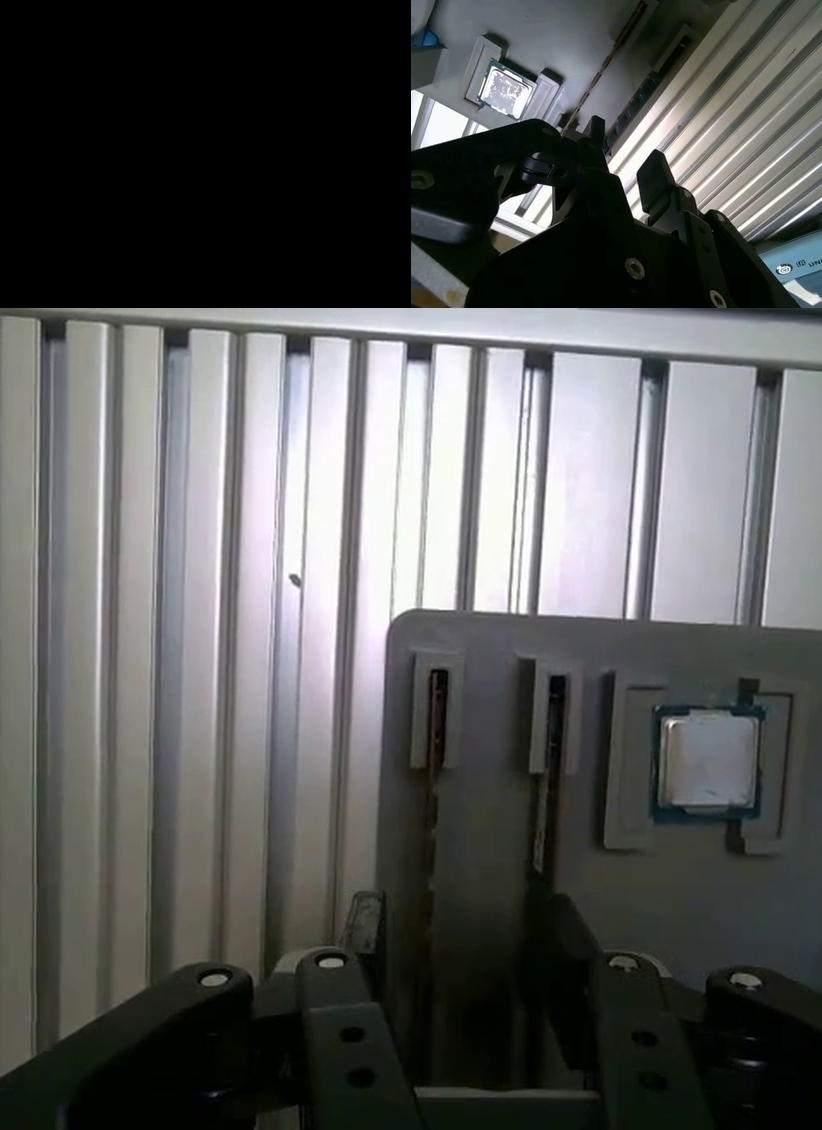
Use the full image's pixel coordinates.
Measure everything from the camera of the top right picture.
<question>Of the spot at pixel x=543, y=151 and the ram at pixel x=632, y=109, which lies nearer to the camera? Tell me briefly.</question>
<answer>Should be the spot at pixel x=543, y=151.</answer>
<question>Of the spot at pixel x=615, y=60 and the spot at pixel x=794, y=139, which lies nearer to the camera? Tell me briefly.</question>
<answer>Should be the spot at pixel x=615, y=60.</answer>
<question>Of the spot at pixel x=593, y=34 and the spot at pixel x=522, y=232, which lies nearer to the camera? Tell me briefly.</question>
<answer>Should be the spot at pixel x=593, y=34.</answer>
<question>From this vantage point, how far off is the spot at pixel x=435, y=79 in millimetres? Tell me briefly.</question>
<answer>201 mm, roughly.</answer>
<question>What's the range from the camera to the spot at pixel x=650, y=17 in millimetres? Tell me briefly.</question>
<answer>Around 181 mm.</answer>
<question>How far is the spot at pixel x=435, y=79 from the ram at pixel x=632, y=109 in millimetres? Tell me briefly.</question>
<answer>Looks like 160 mm.</answer>
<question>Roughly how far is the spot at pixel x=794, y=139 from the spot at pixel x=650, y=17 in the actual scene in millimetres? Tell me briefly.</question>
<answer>About 175 mm.</answer>
